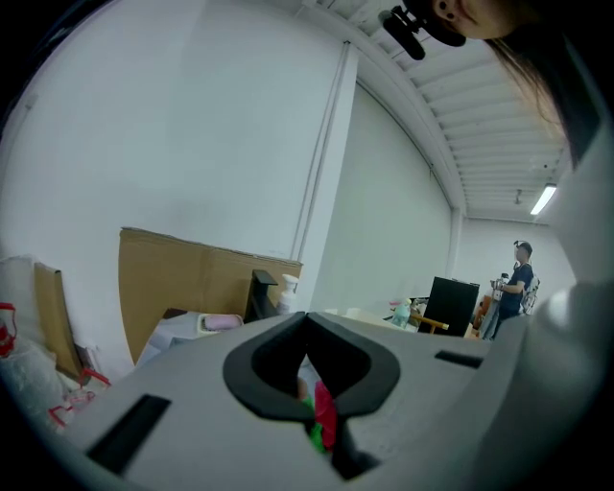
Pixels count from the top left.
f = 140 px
Okay, the spot at pixel 391,289 versus the spot at pixel 272,110: which one's closer to the camera? Answer in a sentence. Checking the spot at pixel 391,289 against the spot at pixel 272,110, the one with less depth is the spot at pixel 272,110.
Okay, the spot at pixel 331,298 versus the spot at pixel 296,177: which one's closer to the camera? Answer in a sentence. Checking the spot at pixel 331,298 against the spot at pixel 296,177, the one with less depth is the spot at pixel 296,177.
Okay, the spot at pixel 196,278 versus the spot at pixel 311,274: which one's closer to the camera? Answer in a sentence. Checking the spot at pixel 196,278 against the spot at pixel 311,274, the one with less depth is the spot at pixel 196,278.
